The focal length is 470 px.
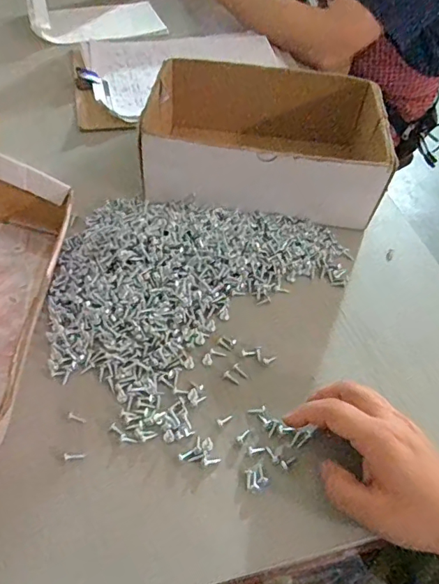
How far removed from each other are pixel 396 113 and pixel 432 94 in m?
0.08

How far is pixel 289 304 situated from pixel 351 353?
0.07 metres

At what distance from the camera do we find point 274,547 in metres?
0.32

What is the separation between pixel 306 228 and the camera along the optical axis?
0.50 metres

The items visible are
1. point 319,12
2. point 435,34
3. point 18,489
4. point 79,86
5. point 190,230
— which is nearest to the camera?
point 18,489

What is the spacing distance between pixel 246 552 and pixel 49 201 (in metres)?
0.34

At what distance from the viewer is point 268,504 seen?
335mm

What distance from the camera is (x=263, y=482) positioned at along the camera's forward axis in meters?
0.34

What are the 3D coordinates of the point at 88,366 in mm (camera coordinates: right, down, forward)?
(-108, 61, 389)

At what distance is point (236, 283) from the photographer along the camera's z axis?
17.76 inches

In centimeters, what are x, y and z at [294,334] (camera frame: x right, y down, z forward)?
(6.8, 3.8, 42.7)

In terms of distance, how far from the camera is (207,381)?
0.39 metres

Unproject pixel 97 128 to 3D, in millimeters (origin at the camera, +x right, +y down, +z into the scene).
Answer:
(-157, -211, 607)

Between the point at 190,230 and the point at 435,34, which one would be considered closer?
the point at 190,230

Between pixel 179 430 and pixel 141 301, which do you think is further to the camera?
pixel 141 301

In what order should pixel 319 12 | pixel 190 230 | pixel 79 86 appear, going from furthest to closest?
pixel 319 12, pixel 79 86, pixel 190 230

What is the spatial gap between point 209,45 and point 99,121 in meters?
0.26

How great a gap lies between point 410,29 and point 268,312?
0.76 metres

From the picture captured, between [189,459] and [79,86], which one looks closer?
[189,459]

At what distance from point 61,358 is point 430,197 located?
2.00 m

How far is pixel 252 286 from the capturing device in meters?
0.46

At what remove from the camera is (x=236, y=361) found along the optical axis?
1.326ft

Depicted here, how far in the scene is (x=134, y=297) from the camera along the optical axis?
41.7 cm
